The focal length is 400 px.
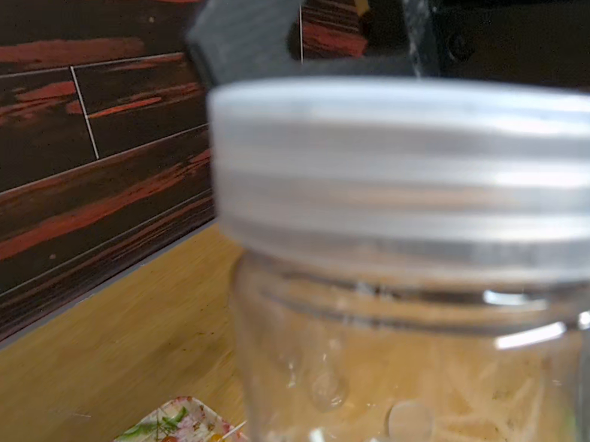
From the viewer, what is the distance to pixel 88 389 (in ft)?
1.706

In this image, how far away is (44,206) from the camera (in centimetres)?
62.0

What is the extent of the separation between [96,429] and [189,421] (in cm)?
8.8

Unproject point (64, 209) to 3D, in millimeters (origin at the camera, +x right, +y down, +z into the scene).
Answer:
(-278, -8, 639)

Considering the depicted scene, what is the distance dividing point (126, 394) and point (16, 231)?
0.230m

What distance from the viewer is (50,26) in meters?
0.590

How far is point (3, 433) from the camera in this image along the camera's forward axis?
48.3 centimetres

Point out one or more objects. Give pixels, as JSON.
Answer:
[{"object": "pale screw lid", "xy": [435, 176]}, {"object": "clear plastic jar", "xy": [441, 375]}]

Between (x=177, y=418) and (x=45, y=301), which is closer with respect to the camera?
(x=177, y=418)

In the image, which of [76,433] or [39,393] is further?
[39,393]

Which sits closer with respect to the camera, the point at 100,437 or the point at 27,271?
the point at 100,437

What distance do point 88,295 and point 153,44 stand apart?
0.346 metres

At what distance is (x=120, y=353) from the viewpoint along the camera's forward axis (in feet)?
1.851

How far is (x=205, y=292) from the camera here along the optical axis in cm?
65.7

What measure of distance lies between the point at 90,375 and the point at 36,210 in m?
0.204

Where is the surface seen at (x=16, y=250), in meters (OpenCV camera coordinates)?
(-0.313, 0.040, 0.603)

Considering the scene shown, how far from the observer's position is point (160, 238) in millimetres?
774

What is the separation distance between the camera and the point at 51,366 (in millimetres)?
556
